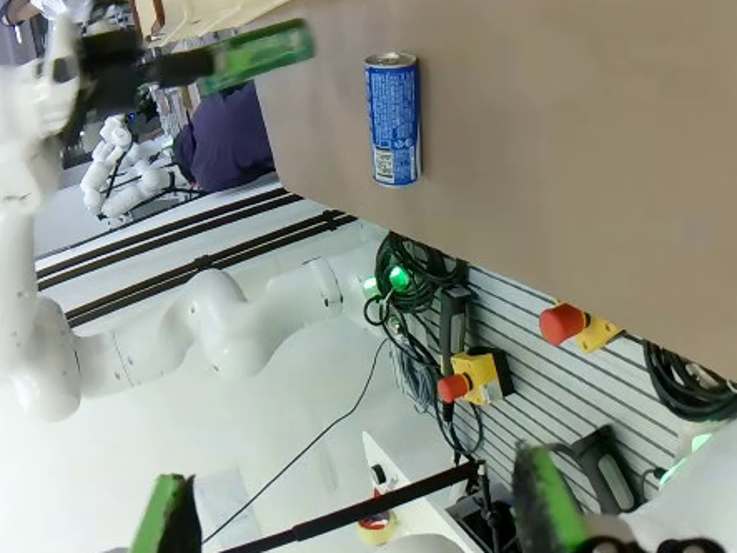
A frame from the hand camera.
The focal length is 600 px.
Seen from the camera, the point at (x=348, y=395) lies at a depth of 188 centimetres.
The point at (x=426, y=335) and the point at (x=137, y=310) are 96 centimetres apart.
The distance from the camera to the point at (x=208, y=185) exceeds that to the point at (x=541, y=392) by 143 centimetres.
The vector from the point at (x=489, y=332) to the point at (x=541, y=392) has a length of 13 centimetres.
The distance from the camera to the point at (x=426, y=335) comes out to 106 centimetres.
As the crow flies, the point at (x=727, y=240) to the point at (x=348, y=395) is 164 centimetres.
Looking at the point at (x=727, y=240) and the point at (x=489, y=332), what sits nearer the lens is the point at (x=727, y=240).
